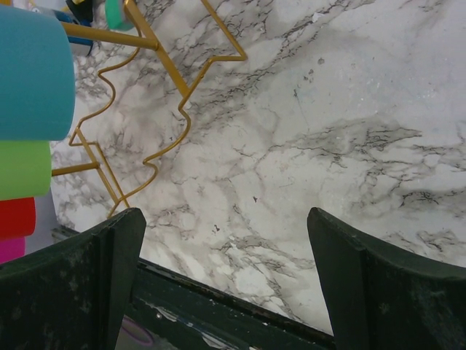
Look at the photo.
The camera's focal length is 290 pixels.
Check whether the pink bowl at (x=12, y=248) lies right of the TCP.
nope

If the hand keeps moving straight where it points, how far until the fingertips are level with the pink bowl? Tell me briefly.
Looks like 6.1 cm.

